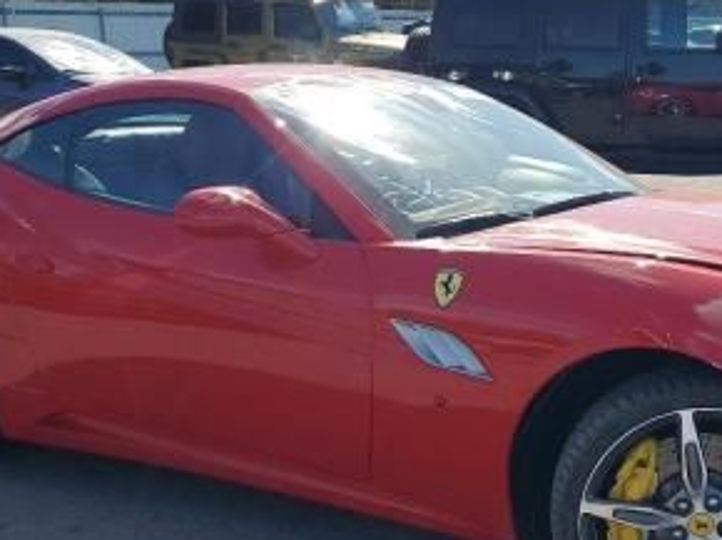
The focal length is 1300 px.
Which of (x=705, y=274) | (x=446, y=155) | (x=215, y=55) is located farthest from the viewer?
(x=215, y=55)

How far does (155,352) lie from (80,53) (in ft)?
34.1

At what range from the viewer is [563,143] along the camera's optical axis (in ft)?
15.3

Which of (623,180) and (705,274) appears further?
(623,180)

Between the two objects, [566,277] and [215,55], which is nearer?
[566,277]

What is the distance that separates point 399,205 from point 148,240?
0.84 metres

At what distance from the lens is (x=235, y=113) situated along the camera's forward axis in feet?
13.5

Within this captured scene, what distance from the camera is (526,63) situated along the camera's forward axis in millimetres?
11379

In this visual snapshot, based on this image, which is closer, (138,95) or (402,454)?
(402,454)

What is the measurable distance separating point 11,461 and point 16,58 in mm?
9402

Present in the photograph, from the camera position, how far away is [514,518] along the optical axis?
334cm

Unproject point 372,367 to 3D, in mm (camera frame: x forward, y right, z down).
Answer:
(3497, 31, 261)

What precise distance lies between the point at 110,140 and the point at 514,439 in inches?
74.6

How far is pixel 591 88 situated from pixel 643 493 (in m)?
8.26

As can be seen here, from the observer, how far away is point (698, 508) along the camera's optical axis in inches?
120

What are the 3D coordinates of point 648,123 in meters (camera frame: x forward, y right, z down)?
(10.89, 2.42, -1.24)

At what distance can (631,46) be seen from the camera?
10979mm

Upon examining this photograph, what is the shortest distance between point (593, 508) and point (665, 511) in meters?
0.18

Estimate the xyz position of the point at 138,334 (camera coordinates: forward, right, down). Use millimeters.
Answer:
(4061, -677, 202)

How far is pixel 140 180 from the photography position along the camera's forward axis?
14.1ft

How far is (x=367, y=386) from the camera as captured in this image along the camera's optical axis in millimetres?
3512

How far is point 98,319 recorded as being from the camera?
417 centimetres

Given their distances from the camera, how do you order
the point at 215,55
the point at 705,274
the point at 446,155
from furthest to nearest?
the point at 215,55, the point at 446,155, the point at 705,274
